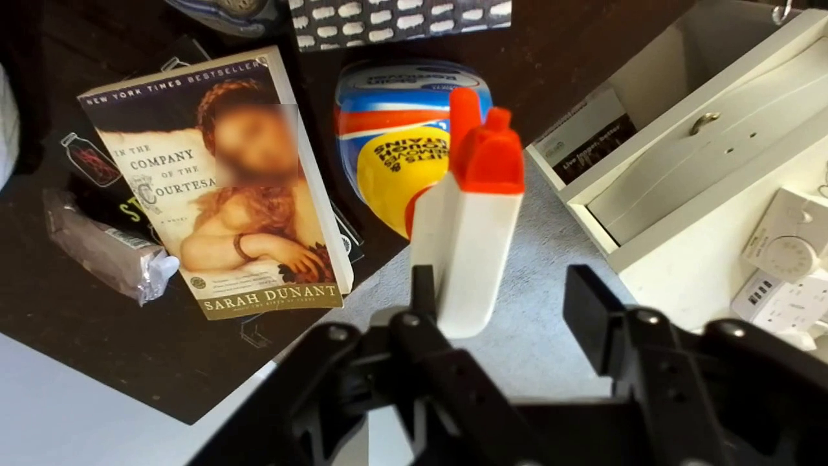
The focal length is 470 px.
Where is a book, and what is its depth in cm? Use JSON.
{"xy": [199, 127], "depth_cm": 32.6}
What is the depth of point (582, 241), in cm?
157.4
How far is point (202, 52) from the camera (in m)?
0.332
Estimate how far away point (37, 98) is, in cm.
36.1
